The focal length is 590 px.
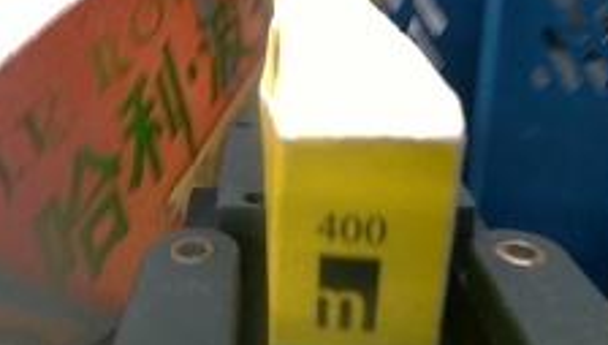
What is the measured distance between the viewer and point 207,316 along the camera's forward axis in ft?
0.21

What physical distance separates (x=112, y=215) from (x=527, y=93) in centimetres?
19.0

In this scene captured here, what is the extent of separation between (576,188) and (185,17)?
8.50 inches

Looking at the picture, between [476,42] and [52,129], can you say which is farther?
[476,42]

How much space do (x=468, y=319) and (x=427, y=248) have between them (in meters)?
0.02

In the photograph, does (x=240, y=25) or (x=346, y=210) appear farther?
(x=240, y=25)

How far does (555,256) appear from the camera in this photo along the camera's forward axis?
0.08 metres

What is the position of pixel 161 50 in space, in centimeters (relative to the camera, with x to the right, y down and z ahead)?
(-2.5, -2.1, 10.0)

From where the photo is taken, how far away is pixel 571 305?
68 mm

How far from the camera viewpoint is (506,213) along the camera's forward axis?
0.948 feet

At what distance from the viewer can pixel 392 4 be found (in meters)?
0.22

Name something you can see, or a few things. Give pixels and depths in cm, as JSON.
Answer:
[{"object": "orange-red book", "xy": [71, 134], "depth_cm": 8.1}, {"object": "thin yellow book", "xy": [359, 205], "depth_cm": 6.5}]

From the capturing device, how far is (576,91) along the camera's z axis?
23.2cm

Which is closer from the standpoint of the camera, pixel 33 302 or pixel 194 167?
pixel 33 302

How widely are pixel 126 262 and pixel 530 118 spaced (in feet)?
0.64

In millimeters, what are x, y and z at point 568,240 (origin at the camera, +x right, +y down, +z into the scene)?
(125, 32, 291)

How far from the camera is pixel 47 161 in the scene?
0.09 meters

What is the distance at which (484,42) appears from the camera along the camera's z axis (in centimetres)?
21.9
